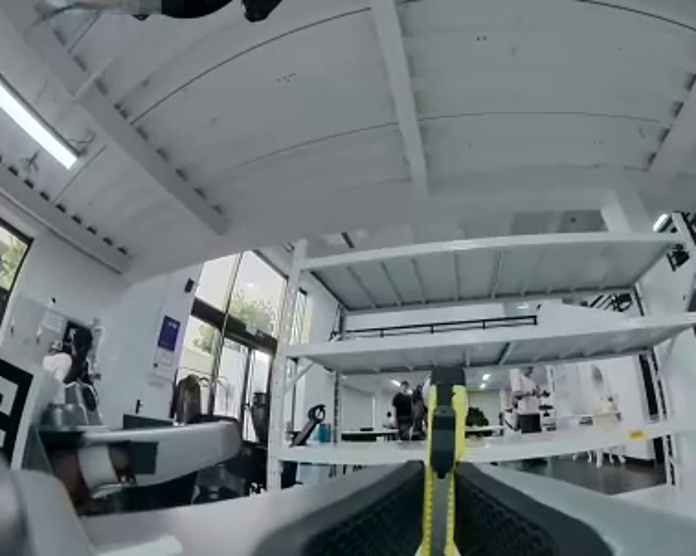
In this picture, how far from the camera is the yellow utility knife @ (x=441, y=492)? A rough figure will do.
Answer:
0.08 m
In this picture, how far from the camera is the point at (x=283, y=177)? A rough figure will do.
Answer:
2.21 m
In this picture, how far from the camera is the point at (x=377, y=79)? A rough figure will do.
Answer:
1.48 m
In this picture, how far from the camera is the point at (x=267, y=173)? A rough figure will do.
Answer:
2.19 m
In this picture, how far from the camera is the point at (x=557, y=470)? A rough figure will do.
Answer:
2.35 m
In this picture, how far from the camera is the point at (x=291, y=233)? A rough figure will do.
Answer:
2.43 m
